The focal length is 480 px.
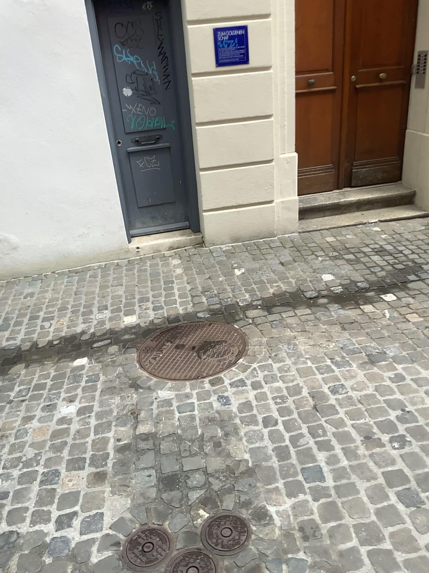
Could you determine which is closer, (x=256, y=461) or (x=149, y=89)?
(x=256, y=461)

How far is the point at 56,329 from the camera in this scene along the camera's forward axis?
3428mm

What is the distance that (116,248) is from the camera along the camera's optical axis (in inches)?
173

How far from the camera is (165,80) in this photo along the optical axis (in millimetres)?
4078

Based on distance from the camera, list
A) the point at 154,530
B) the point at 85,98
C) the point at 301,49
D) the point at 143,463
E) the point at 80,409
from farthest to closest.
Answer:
the point at 301,49
the point at 85,98
the point at 80,409
the point at 143,463
the point at 154,530

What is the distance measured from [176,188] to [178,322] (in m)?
1.62

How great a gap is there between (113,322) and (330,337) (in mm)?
1524

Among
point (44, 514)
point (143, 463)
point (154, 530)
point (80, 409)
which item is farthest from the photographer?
point (80, 409)

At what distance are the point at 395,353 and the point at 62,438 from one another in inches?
73.0

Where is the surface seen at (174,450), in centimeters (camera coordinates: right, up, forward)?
(-18, -78, 219)

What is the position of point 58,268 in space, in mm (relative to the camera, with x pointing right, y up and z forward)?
(-1396, 104, 4277)

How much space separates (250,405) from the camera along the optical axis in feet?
8.01

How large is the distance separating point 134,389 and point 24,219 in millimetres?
2148

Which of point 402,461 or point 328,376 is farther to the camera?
point 328,376

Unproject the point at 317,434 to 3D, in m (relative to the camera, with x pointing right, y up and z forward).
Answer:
(0.48, -0.70, 2.18)

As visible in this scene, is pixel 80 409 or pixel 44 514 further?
pixel 80 409

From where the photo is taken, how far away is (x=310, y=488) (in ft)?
6.28

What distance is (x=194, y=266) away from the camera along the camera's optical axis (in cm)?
411

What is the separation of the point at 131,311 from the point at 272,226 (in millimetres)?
1713

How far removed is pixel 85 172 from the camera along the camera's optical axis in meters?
4.01

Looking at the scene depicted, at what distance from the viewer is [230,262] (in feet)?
13.6

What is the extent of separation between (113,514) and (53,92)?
3.13 meters

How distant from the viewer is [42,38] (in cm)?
354
